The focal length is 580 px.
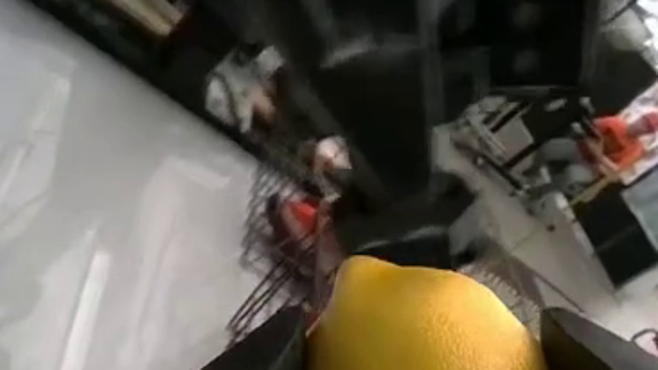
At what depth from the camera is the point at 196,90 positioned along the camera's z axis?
59.0cm

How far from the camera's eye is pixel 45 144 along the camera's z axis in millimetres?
439

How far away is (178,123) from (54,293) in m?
0.247

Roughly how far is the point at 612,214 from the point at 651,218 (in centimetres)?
38.5

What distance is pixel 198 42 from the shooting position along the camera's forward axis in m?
0.565

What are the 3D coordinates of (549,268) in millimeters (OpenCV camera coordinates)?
(1739, 657, 4436)

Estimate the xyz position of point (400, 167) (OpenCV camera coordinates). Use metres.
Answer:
(0.017, -0.004, 0.137)

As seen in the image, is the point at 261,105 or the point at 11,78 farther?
the point at 261,105

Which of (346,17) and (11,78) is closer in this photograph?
(346,17)

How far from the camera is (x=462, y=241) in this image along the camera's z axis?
226mm

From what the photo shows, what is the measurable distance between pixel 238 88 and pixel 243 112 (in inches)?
1.33

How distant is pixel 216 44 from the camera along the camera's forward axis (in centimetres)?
56.8

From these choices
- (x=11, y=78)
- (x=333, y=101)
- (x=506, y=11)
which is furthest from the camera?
(x=11, y=78)

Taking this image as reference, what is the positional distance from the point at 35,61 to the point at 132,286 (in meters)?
0.208

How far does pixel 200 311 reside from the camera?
0.439 meters

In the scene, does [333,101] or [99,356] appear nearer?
[333,101]

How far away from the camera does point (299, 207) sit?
2.047 ft

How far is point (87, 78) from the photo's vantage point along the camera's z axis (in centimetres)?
52.3

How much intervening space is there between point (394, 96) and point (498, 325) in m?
0.062

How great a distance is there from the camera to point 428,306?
0.345ft

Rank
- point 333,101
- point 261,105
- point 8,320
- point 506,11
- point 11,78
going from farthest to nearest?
point 261,105 → point 11,78 → point 8,320 → point 506,11 → point 333,101

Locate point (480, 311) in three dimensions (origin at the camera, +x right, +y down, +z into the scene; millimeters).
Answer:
(29, 24, 106)

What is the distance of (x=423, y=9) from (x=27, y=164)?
354 millimetres
